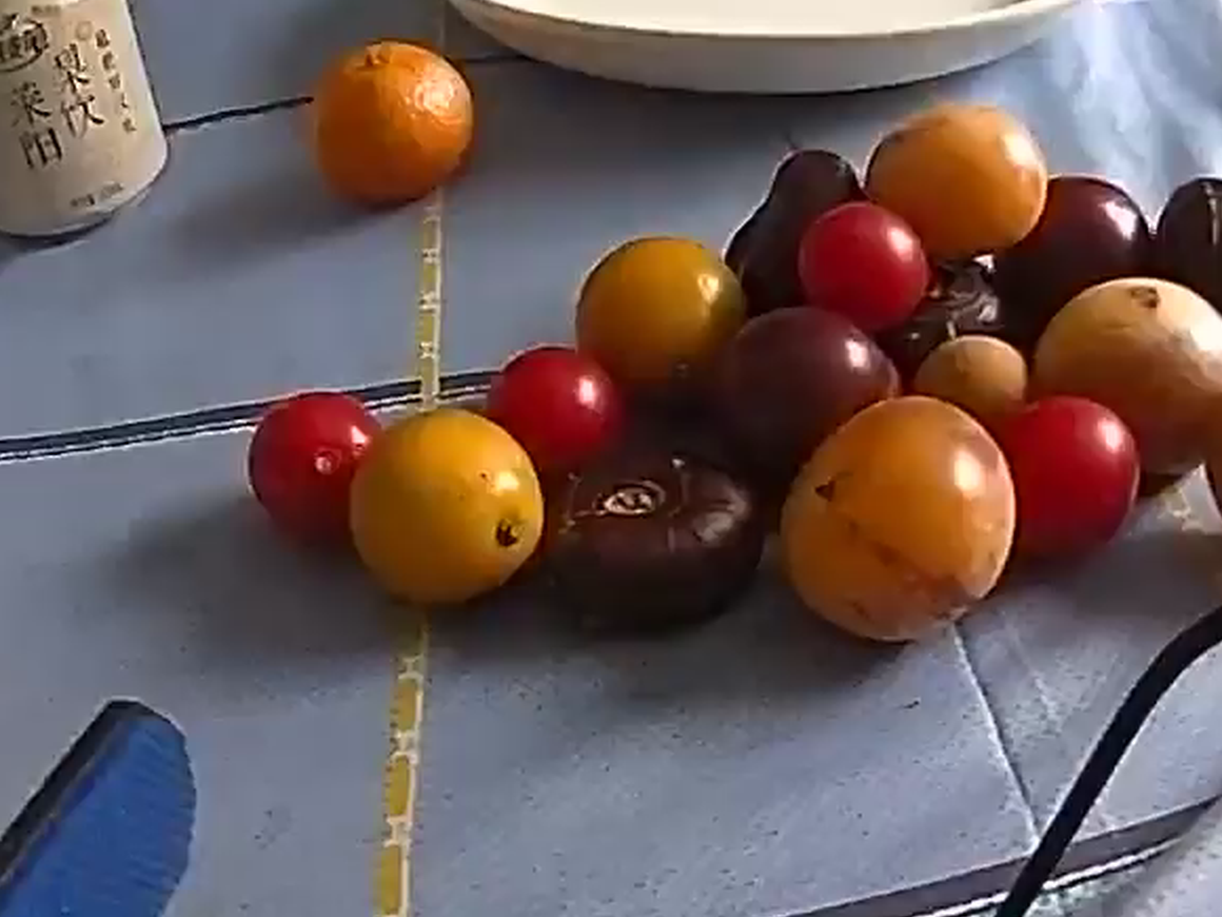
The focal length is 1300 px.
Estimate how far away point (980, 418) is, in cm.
25.4
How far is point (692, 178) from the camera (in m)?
0.369
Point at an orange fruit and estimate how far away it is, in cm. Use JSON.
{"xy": [390, 104], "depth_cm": 35.0}
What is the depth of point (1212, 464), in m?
0.240
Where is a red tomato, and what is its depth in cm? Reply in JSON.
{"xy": [308, 445], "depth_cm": 25.1}
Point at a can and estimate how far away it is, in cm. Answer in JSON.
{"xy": [38, 66], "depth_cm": 33.3}
